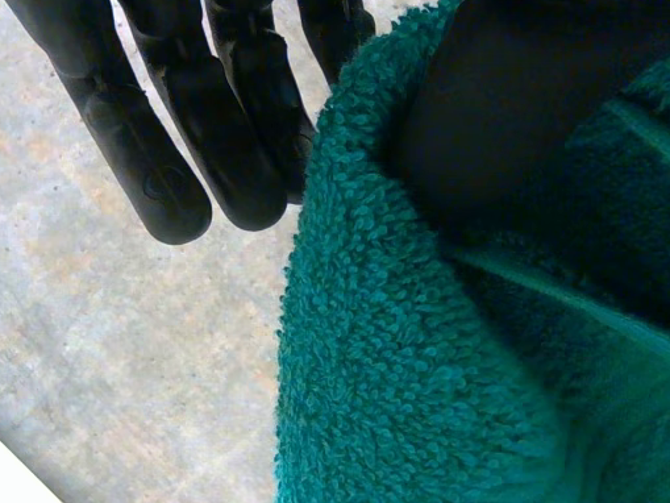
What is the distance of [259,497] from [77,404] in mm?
240

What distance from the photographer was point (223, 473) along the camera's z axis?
0.61 m

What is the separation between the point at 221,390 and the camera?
23.96 inches

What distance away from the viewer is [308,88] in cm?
61.7

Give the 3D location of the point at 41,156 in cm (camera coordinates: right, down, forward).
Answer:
(-33.3, -10.8, 56.6)

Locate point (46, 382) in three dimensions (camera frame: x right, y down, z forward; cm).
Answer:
(-32.8, 14.9, 57.6)

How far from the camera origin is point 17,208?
0.56 metres

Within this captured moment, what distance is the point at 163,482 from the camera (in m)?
0.60

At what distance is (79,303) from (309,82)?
14.71 inches

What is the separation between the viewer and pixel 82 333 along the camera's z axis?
58.0 centimetres

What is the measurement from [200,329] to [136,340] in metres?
0.07

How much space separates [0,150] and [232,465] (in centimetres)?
44.9

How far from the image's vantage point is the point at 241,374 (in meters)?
0.61

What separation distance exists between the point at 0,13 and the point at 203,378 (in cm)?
47.5

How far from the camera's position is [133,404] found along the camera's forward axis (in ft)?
1.94

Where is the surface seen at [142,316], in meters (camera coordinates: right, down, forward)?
(-0.223, 0.075, 0.591)

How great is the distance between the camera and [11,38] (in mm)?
556

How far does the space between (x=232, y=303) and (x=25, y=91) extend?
1.103 feet
